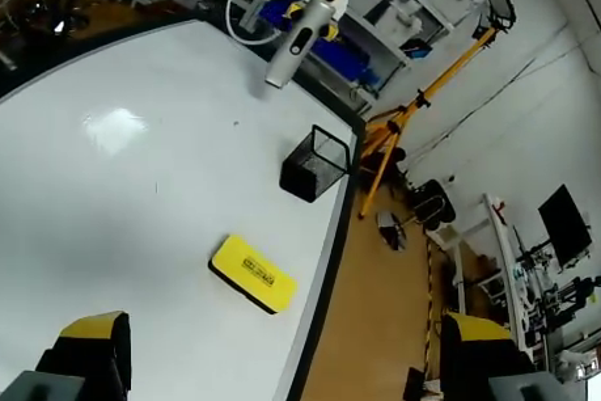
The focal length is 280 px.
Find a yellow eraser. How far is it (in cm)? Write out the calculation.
Position in the image: (250, 274)
Edge pixels: (217, 246), (289, 302)
Span in pixels = sqrt((289 - 217)^2 + (302 - 246)^2) = 91 px
True span ≈ 11.4 cm
Distance from the camera = focal length * true span / span in pixels = 280 * 11.4 / 91 = 35.1 cm
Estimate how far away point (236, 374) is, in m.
0.263
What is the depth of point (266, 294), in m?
0.323
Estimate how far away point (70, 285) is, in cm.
21.2
